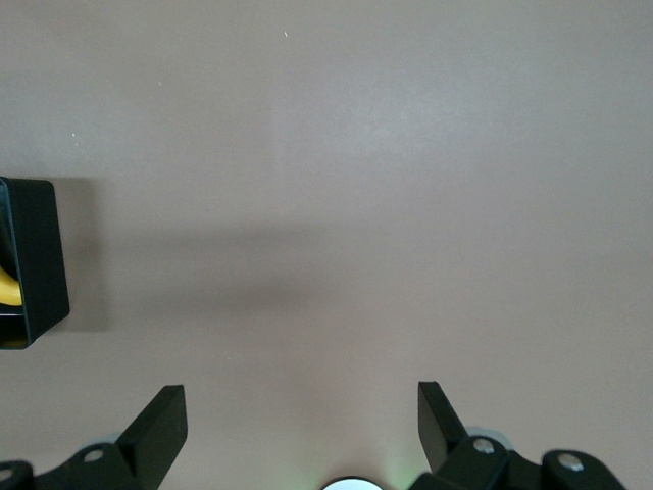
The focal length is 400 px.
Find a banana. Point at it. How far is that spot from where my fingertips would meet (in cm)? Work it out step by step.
Where the fingertips would meet: at (303, 390), depth ≈ 16.4 cm
Banana: at (10, 288), depth ≈ 60.3 cm
Forward = object depth - fingertip depth = 60.3 - 16.4 = 43.9 cm
Right of the fingertips ≈ -48.0 cm
Down from the fingertips ≈ 0.5 cm
Total distance = sqrt(forward^2 + right^2 + down^2) = sqrt(43.9^2 + (-48.0)^2 + 0.5^2) = 65.0 cm
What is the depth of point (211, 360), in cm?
66.9
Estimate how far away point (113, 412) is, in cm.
69.3
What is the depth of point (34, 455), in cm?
71.2
